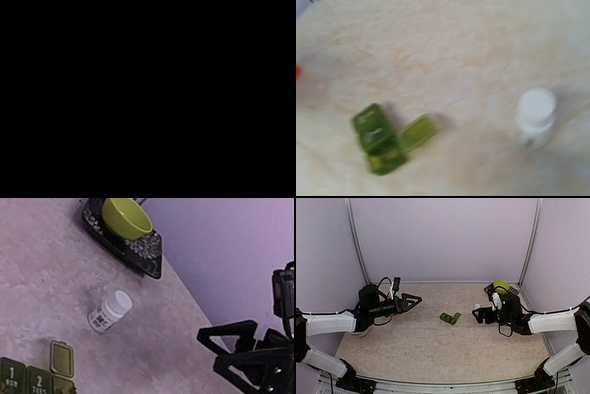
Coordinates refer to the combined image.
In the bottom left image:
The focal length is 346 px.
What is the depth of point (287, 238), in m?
0.753
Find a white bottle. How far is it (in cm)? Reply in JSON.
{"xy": [108, 310], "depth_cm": 44.2}
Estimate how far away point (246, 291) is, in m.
0.816
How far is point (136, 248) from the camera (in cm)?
69.3
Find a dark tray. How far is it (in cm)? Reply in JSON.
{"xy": [147, 257], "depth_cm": 69.1}
